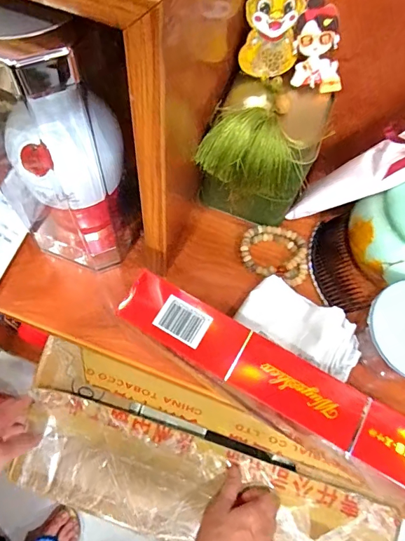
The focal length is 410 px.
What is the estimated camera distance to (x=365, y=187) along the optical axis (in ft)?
1.35

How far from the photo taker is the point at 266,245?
46.6 centimetres

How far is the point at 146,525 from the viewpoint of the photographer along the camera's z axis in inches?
18.69

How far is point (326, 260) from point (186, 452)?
0.28m

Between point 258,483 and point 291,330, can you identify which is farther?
point 258,483

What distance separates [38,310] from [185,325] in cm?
18.0

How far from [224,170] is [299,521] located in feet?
1.32

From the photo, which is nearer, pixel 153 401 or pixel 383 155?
pixel 383 155

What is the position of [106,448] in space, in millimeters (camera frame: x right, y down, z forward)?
(-116, 214, 486)

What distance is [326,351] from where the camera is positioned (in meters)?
0.39

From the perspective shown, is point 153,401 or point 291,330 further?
point 153,401

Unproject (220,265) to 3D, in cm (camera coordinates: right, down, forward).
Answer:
(1.9, -0.5, 45.5)

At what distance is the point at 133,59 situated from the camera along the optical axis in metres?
0.21

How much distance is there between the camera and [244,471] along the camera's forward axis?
1.595 feet

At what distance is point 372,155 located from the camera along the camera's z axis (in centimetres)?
40.1

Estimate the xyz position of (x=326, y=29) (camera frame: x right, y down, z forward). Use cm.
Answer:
(10.3, -20.1, 35.3)

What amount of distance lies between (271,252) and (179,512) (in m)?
0.32

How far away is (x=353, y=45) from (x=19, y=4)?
283 mm

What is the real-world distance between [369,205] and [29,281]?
0.36 meters

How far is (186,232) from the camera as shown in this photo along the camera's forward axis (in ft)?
1.52

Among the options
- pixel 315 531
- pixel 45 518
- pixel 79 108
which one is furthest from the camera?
pixel 45 518

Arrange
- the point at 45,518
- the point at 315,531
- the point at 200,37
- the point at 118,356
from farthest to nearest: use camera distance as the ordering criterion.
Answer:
the point at 45,518 → the point at 315,531 → the point at 118,356 → the point at 200,37

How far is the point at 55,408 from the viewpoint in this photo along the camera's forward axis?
0.48 metres
